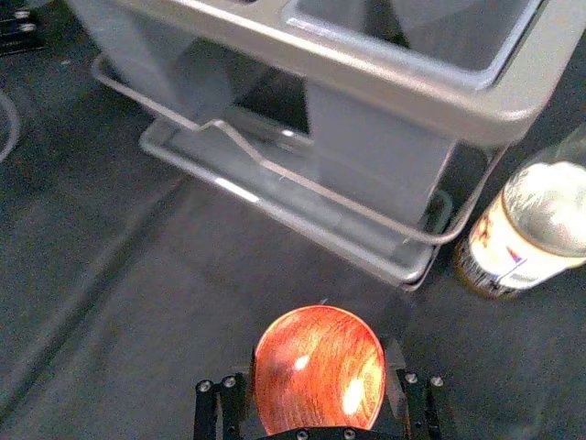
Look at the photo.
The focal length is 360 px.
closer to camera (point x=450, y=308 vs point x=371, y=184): Point x=371, y=184.
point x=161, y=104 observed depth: 0.228m.
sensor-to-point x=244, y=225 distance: 0.261m.
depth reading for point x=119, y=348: 0.241m.
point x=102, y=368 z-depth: 0.237m.
